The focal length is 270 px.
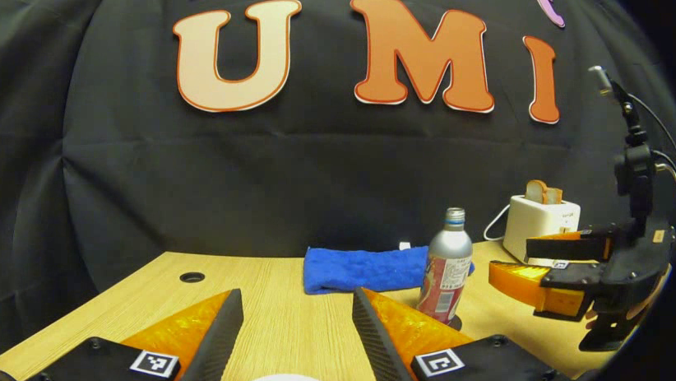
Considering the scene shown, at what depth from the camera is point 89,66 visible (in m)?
0.376

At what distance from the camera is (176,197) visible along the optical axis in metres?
0.554

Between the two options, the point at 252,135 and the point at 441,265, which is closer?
the point at 441,265

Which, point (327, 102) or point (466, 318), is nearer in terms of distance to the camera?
point (466, 318)

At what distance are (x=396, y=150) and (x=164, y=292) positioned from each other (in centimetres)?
60.1

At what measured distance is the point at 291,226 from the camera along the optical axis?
0.612 m

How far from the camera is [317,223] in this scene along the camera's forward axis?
0.615 metres

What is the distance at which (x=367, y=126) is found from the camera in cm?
56.6

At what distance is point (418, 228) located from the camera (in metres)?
0.637

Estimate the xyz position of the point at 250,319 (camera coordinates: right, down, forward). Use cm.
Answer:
(-13.0, 23.7, 35.8)

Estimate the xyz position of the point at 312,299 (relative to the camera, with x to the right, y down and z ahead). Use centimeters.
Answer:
(-4.0, 22.3, 43.8)

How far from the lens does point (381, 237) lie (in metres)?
0.636

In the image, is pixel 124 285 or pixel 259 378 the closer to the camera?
pixel 259 378

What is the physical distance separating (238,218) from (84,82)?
605mm

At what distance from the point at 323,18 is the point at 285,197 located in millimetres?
492

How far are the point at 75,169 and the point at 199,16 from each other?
1.837ft

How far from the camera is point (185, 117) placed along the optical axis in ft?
1.707
